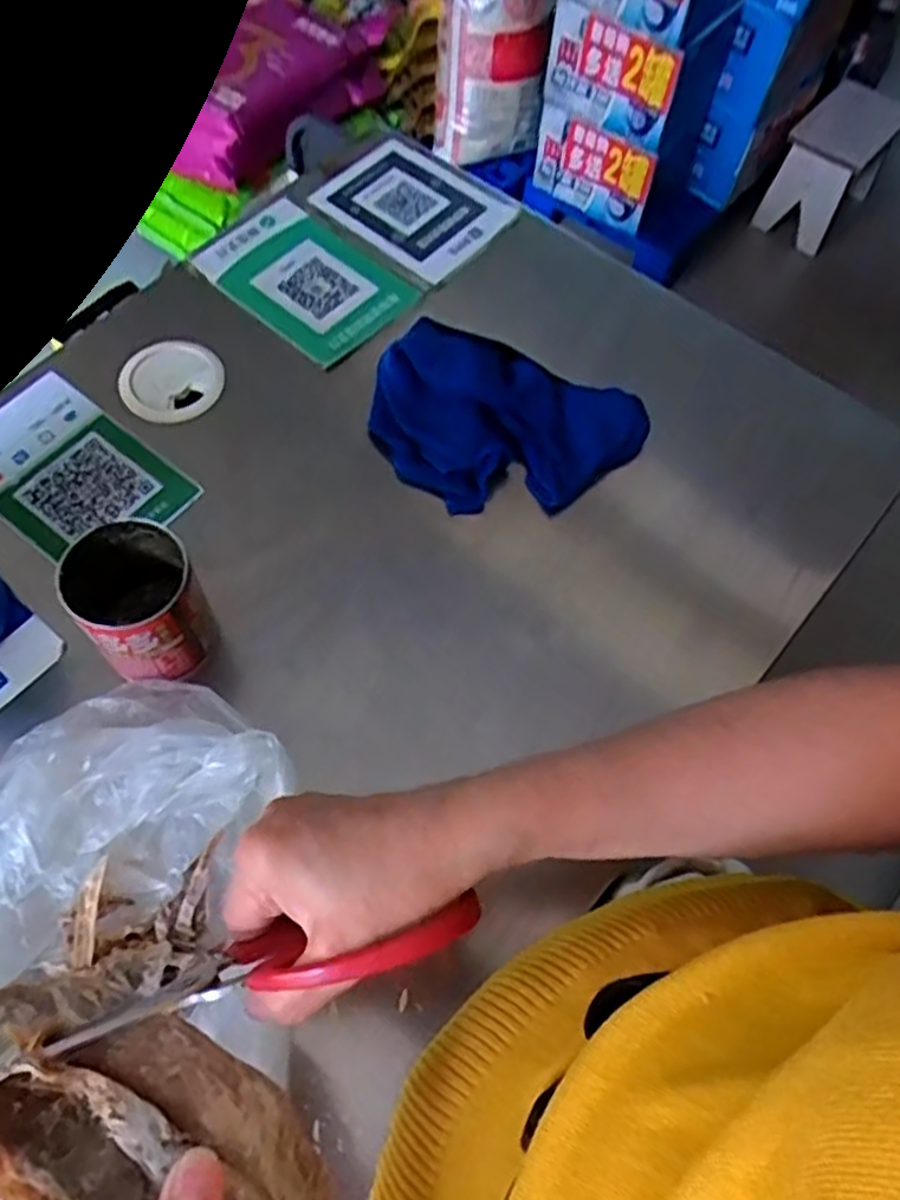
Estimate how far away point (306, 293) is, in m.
0.566
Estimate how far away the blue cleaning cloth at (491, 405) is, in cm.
50.2
